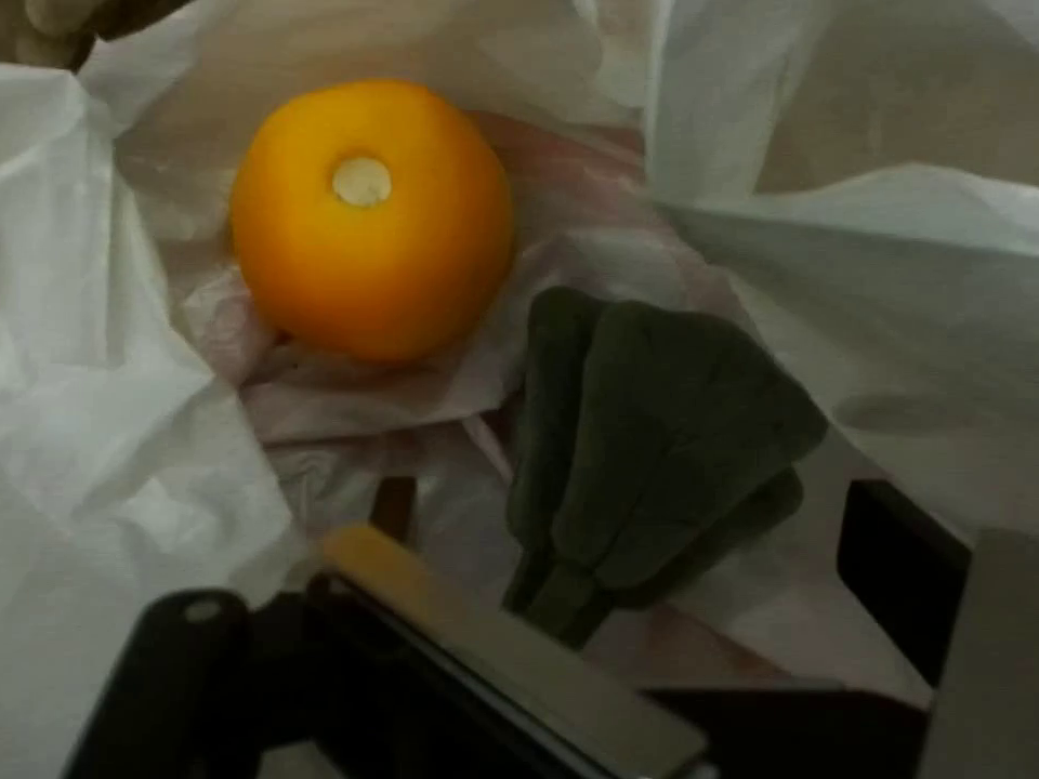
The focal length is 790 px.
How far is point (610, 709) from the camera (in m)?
0.078
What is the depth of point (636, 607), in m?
0.203
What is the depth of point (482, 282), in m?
0.208
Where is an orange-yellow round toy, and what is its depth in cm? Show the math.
Position in the image: (371, 203)
Edges: (231, 221), (512, 221)
Size in the image = 512 − 231 = 281 px
Actual size ≈ 7.3 cm
Depth = focal length × actual size ÷ size in the image = 790 × 7.3 ÷ 281 = 20.5 cm
